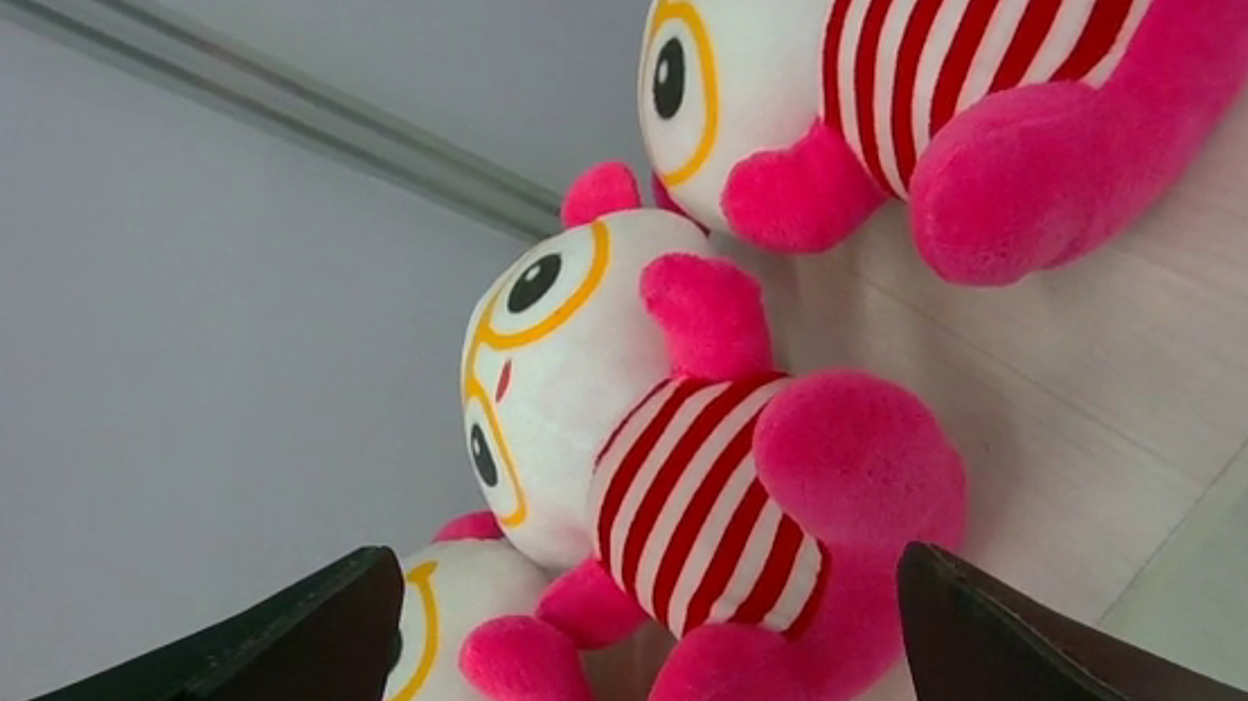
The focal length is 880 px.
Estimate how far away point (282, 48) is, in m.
0.524
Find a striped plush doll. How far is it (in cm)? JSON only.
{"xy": [721, 497], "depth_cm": 22.2}
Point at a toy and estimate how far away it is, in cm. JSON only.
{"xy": [1017, 73], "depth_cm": 18.5}
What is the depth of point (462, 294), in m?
0.603
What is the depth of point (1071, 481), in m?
0.219
